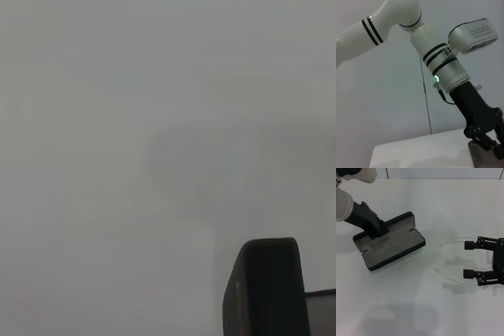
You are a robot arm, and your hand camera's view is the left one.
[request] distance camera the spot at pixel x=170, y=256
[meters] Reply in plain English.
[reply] The camera sees the spot at pixel x=170, y=256 at a depth of 0.337 m.
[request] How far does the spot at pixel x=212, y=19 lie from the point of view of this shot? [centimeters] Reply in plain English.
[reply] The distance from the camera to the spot at pixel x=212, y=19 is 41.7 cm.
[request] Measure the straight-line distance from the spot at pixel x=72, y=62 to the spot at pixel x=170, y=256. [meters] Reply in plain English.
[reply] The Euclidean distance from the spot at pixel x=72, y=62 to the spot at pixel x=170, y=256 measures 0.145 m.
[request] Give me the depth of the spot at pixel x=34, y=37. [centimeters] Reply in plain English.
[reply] Looking through the camera, the spot at pixel x=34, y=37 is about 42.5 cm away.
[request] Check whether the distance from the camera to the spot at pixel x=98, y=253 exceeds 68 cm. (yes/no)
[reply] no
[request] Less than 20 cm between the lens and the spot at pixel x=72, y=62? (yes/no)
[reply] no
